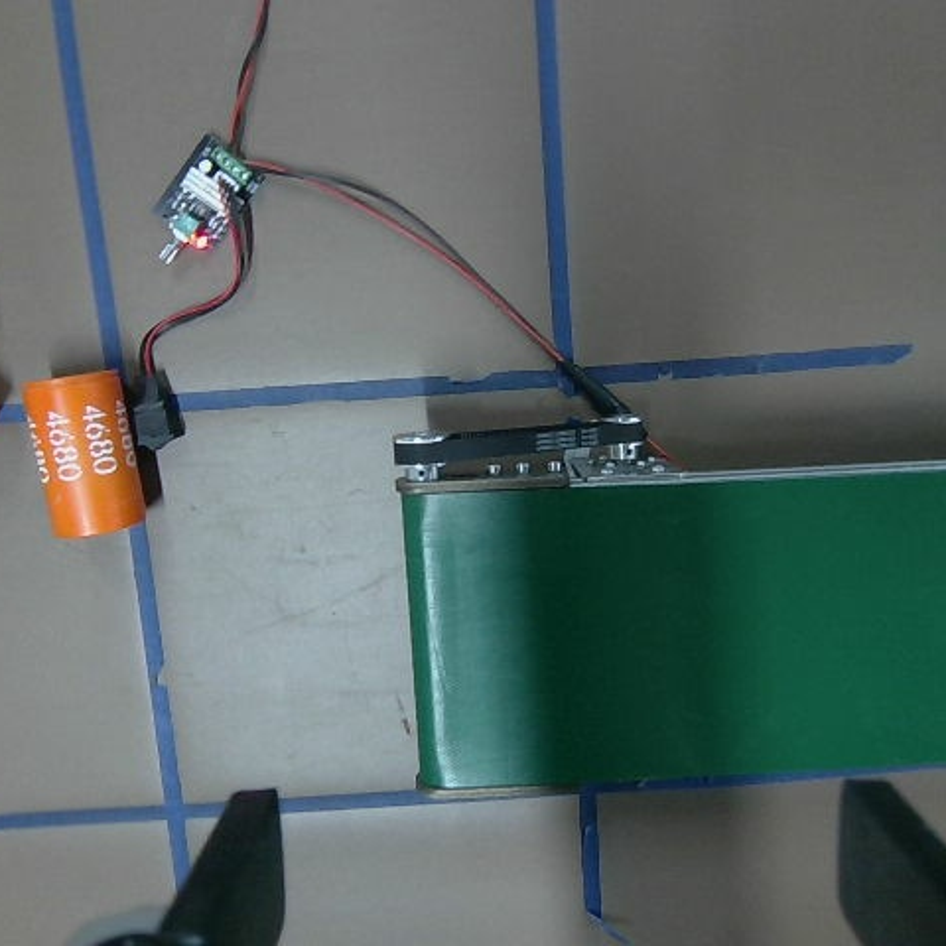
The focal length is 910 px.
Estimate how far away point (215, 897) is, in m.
0.114
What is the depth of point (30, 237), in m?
0.475
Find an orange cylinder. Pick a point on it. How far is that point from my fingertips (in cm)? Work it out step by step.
Where the fingertips would meet: at (553, 804), depth ≈ 16.0 cm
Orange cylinder: at (79, 422), depth ≈ 44.8 cm
Forward = object depth − fingertip depth = 44.8 − 16.0 = 28.8 cm
Right of the fingertips ≈ -21.0 cm
Down from the fingertips ≈ -8.4 cm
Straight-line distance = √(forward² + right² + down²) = √(28.8² + (-21.0)² + (-8.4)²) = 36.6 cm
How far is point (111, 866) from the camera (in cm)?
54.1
